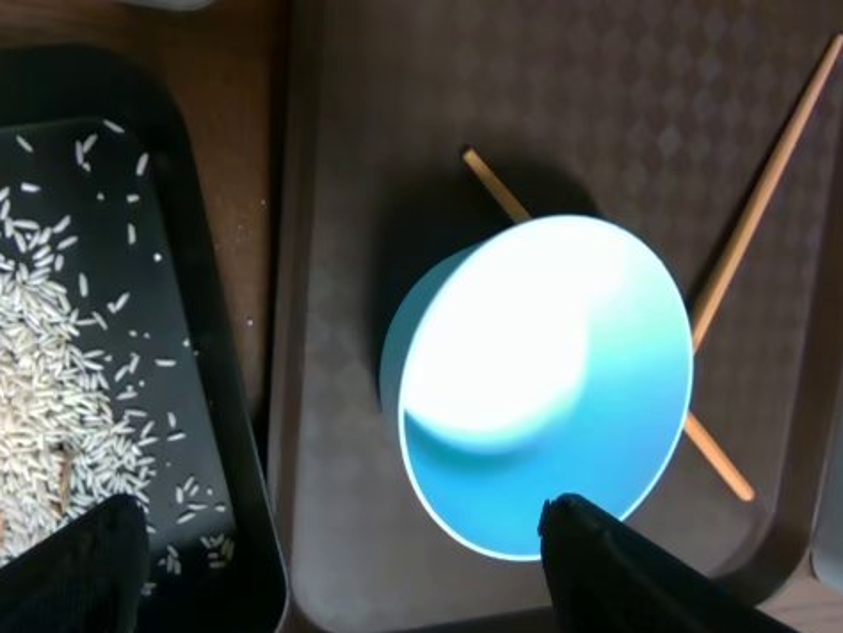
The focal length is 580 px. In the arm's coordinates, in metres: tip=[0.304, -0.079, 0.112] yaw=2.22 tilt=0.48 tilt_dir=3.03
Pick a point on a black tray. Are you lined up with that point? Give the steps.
Black tray: at (223, 409)
Spot straight below the gripper: (240, 396)
Gap right in the image ≈ -0.002 m
Gap up in the image ≈ -0.010 m
Image right, in the arm's axes = (cos(yaw), sin(yaw)) = (cos(2.22), sin(2.22)) = (-0.605, 0.797)
Image up, in the arm's axes = (-sin(yaw), cos(yaw)) = (-0.797, -0.605)
Move = gap right × image right + gap up × image up = -0.002 × (-0.605, 0.797) + (-0.010) × (-0.797, -0.605) = (0.009, 0.004) m
Target = tip + move = (0.304, -0.079) + (0.009, 0.004) = (0.313, -0.075) m
Distance to move = √(0.009² + 0.004²) = 0.010 m
Lined up (within 0.02 m)? 0.010 < 0.02, so yes
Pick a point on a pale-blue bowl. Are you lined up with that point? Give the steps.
Pale-blue bowl: at (537, 383)
Spot straight below the gripper: (240, 396)
Gap right in the image ≈ 0.126 m
Gap up in the image ≈ -0.008 m (measured parallel to the ground, though from here the point appears above the landing spot)
Image right, in the arm's axes = (cos(yaw), sin(yaw)) = (cos(2.22), sin(2.22)) = (-0.605, 0.797)
Image up, in the arm's axes = (-sin(yaw), cos(yaw)) = (-0.797, -0.605)
Move = gap right × image right + gap up × image up = 0.126 × (-0.605, 0.797) + (-0.008) × (-0.797, -0.605) = (-0.070, 0.105) m
Target = tip + move = (0.304, -0.079) + (-0.070, 0.105) = (0.234, 0.026) m
Distance to move = √((-0.070)² + 0.105²) = 0.126 m
Lined up (within 0.02 m)? 0.126 ≥ 0.02, so no
